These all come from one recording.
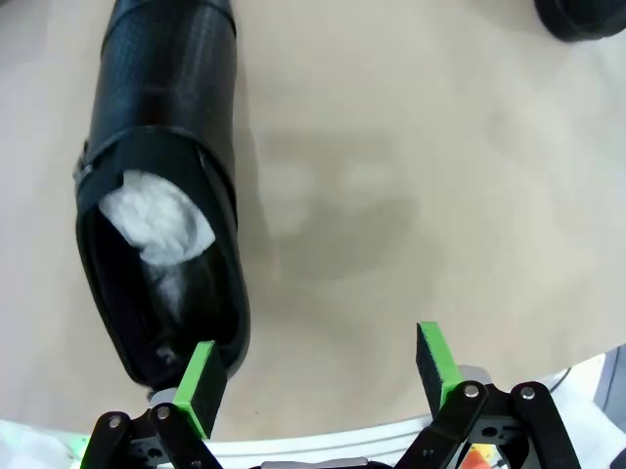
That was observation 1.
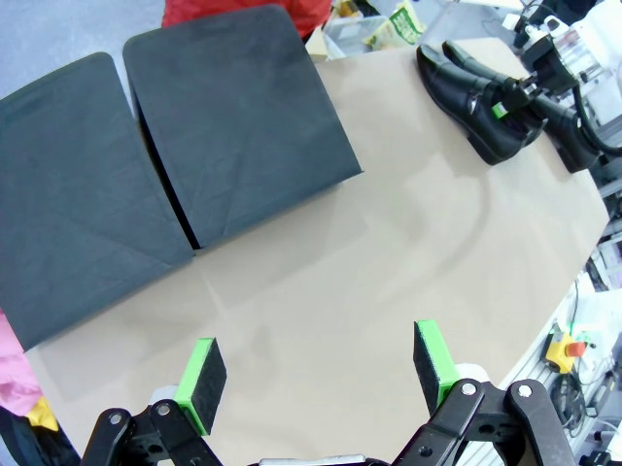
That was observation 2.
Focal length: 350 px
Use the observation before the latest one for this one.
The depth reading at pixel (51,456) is 36 centimetres.
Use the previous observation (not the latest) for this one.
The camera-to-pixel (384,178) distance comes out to 22 centimetres.
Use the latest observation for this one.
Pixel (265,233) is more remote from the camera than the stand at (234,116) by 7 centimetres.
